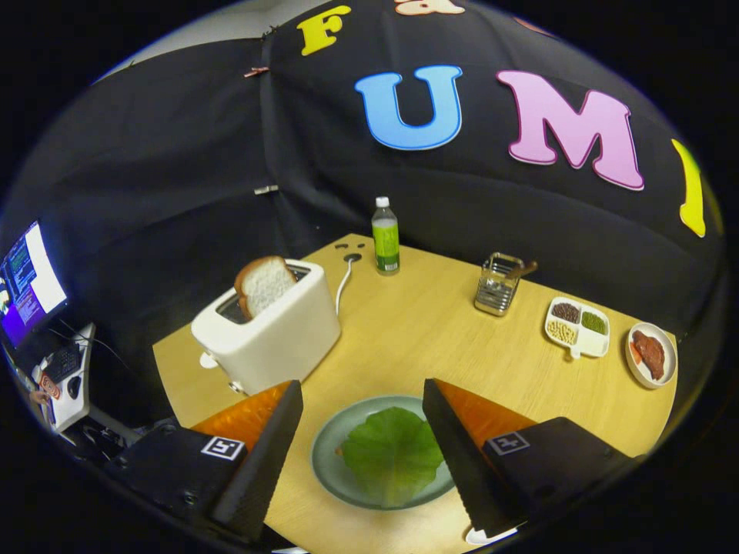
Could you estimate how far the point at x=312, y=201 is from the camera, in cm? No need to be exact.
Roughly 91cm from the viewpoint.
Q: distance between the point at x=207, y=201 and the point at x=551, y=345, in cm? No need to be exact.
My estimate is 108cm.
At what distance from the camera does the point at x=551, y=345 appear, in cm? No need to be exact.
That's 35cm.
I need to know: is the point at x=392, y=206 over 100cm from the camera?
No
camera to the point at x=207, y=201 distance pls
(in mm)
I'd estimate 732mm.
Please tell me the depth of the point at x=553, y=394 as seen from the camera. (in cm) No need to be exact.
Maybe 26cm.
